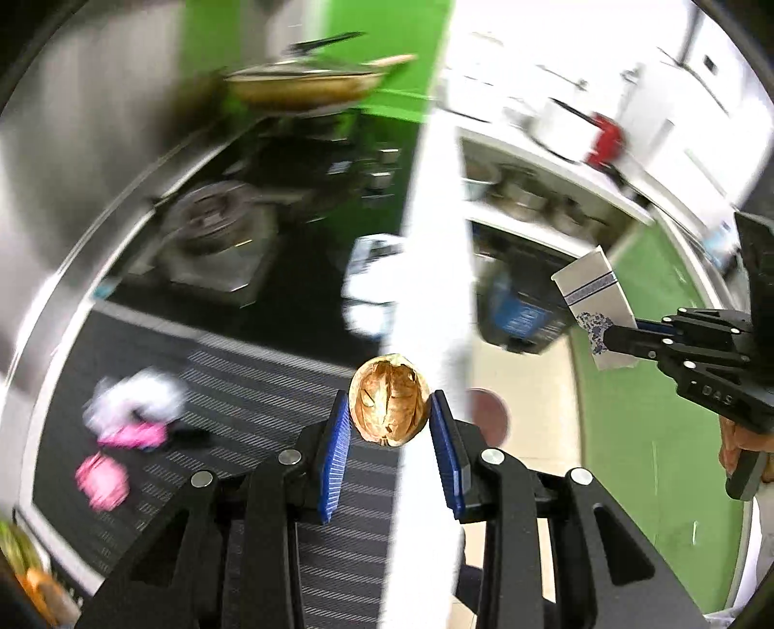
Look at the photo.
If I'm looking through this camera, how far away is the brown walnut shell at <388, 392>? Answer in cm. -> ~11.6 cm
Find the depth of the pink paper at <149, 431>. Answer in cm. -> ~18.0 cm
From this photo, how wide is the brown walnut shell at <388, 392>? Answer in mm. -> ~30 mm
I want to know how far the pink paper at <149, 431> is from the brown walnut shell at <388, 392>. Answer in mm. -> ~223 mm
